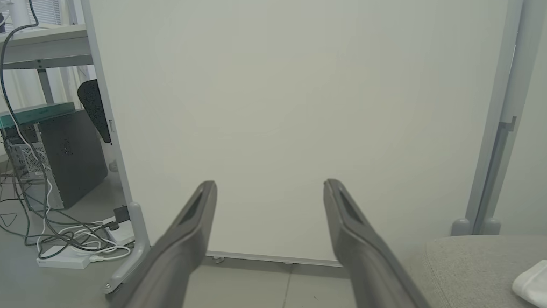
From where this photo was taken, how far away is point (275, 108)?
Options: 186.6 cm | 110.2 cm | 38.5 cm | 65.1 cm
65.1 cm
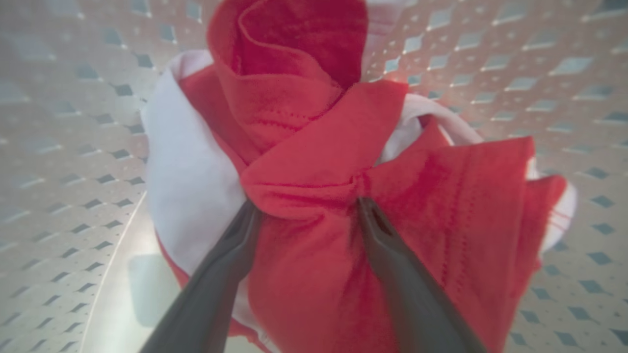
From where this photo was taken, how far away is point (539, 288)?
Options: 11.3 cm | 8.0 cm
11.3 cm
